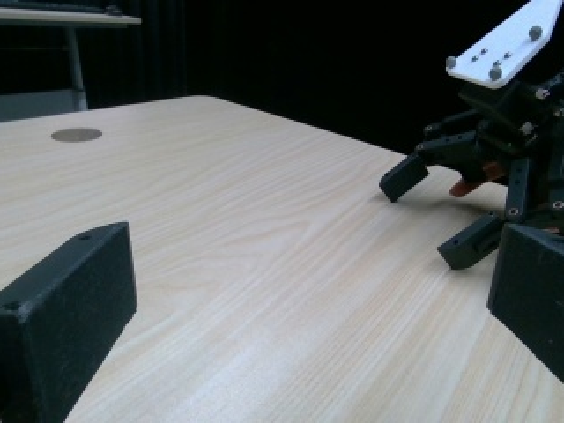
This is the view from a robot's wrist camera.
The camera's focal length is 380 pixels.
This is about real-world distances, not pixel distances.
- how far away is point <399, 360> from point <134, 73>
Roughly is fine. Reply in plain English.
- The estimated distance from point <399, 360> to point <134, 73> is 2.52 metres.
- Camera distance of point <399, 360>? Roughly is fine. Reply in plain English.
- Point <399, 360> lies at roughly 0.18 metres from the camera.
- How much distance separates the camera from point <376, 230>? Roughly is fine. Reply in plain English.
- The depth of point <376, 230> is 0.29 metres.
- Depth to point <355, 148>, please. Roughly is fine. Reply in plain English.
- The depth at point <355, 148> is 0.44 metres.
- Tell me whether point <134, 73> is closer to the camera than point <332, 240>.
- No.
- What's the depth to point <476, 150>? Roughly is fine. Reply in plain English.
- Measured from the camera, point <476, 150> is 0.28 metres away.
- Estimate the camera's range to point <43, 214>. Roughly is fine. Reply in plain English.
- The image puts point <43, 214> at a depth of 0.26 metres.
